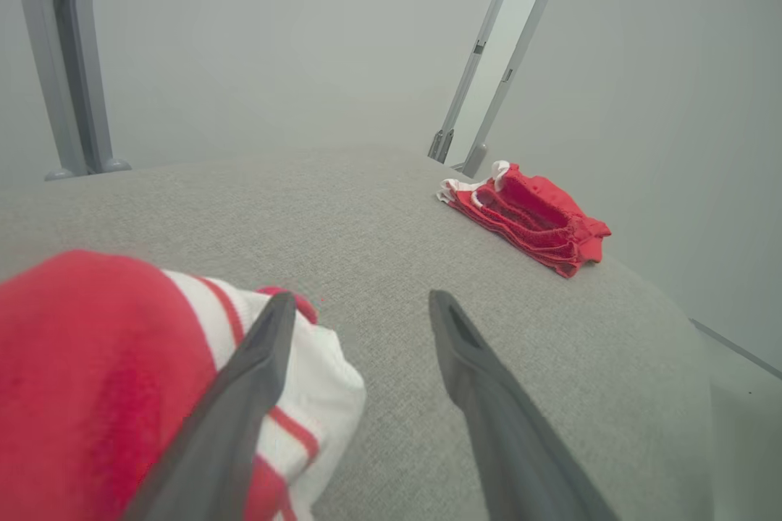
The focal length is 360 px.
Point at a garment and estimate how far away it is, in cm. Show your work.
Position in the image: (517, 205)
Edge pixels: (481, 182), (601, 256)
Span in pixels = sqrt((601 - 481)**2 + (256 - 182)**2) = 141 px
Physical span ~ 14.7 cm
Depth = focal length * physical span / span in pixels = 360 * 14.7 / 141 = 37.5 cm
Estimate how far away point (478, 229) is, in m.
0.35
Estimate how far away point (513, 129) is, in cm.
99.7
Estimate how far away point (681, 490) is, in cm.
20.1
